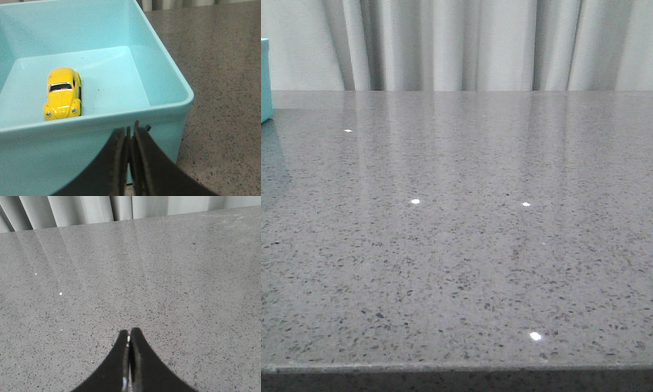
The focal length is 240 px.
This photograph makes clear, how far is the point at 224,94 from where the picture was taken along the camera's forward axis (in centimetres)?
34.9

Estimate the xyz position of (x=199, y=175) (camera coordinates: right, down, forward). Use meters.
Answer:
(0.070, 0.078, 0.252)

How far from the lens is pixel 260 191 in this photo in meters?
0.235

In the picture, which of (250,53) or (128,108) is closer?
(128,108)

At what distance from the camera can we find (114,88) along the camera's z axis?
373 mm

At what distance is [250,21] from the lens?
55.5 centimetres

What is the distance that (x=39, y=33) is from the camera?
43.8 centimetres

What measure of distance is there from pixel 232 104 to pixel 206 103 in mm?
34

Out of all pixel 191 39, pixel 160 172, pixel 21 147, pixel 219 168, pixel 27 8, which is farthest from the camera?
pixel 191 39

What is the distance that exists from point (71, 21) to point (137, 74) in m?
0.159

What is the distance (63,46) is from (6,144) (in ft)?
1.026

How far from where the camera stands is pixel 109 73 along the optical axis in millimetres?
406

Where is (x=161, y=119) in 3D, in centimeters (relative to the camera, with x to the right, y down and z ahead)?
(2.4, 1.7, 19.0)

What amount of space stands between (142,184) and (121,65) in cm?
35.1

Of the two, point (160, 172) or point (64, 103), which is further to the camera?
point (64, 103)

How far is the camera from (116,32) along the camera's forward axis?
18.10 inches

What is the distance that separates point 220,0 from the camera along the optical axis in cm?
68.0

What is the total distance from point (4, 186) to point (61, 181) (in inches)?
1.88

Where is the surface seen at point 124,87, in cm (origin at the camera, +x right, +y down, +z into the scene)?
(-0.9, -1.7, 37.4)

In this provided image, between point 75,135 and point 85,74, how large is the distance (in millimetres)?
234

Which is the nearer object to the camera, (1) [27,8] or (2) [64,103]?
(2) [64,103]

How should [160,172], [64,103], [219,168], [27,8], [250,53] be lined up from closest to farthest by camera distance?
[160,172] → [219,168] → [64,103] → [27,8] → [250,53]

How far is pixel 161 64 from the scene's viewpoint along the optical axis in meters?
0.259
